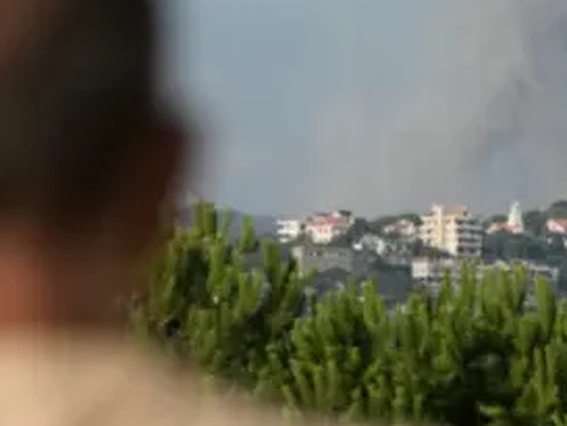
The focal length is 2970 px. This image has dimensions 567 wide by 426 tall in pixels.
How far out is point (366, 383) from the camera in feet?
127

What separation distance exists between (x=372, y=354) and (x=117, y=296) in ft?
128

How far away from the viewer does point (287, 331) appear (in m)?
41.0

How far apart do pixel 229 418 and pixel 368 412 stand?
3661cm

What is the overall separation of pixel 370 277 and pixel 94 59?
40609 millimetres

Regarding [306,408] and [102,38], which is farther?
[306,408]

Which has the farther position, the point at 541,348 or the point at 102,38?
the point at 541,348

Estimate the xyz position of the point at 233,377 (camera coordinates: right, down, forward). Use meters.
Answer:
(-0.65, 2.15, 39.00)

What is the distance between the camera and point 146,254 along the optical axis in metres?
1.67

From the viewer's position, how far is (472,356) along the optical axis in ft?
132

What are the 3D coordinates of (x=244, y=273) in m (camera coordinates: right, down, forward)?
(-0.54, 0.83, 41.09)

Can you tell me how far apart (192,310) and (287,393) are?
7.60ft

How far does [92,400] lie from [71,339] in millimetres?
44

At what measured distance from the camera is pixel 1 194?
159cm

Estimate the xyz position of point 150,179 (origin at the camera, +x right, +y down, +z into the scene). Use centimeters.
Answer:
(-7, -2, 166)

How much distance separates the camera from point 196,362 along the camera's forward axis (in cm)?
3911

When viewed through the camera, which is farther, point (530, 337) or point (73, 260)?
point (530, 337)

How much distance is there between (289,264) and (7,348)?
39134mm

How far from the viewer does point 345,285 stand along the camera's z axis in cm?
4179

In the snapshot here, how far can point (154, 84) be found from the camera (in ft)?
5.32

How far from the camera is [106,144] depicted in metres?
1.62
